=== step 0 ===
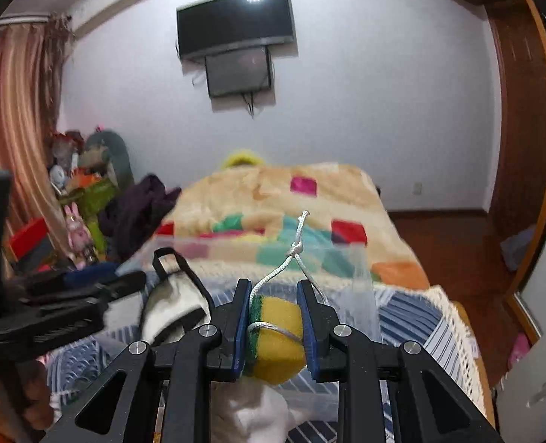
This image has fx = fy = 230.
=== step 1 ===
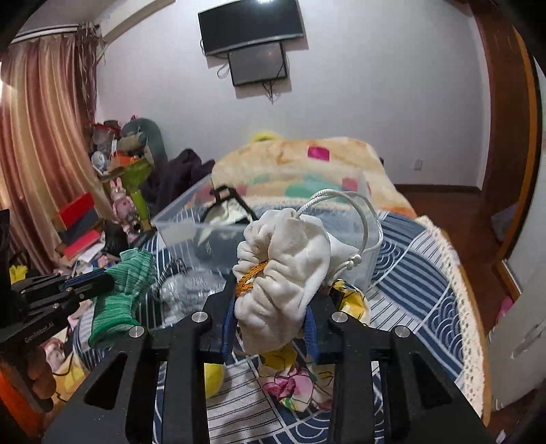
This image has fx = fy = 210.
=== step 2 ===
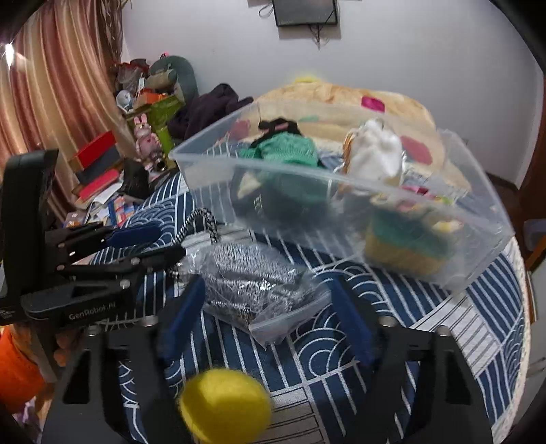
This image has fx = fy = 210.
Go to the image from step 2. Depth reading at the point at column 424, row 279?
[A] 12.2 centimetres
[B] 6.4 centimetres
[A] 12.2 centimetres

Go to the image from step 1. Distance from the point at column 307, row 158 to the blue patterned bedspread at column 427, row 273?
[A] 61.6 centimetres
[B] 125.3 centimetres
[A] 61.6 centimetres

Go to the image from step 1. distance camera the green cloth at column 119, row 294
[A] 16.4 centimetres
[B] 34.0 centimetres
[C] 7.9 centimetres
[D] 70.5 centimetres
[A] 16.4 centimetres

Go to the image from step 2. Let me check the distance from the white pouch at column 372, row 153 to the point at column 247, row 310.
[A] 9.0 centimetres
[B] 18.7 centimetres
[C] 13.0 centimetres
[C] 13.0 centimetres

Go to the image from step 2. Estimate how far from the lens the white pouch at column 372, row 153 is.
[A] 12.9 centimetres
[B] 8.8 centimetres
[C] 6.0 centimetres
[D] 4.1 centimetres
[A] 12.9 centimetres

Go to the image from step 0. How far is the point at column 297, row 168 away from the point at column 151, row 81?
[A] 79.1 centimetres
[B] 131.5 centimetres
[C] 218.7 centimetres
[B] 131.5 centimetres

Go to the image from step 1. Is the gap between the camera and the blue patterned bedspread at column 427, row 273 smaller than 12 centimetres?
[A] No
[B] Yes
[A] No

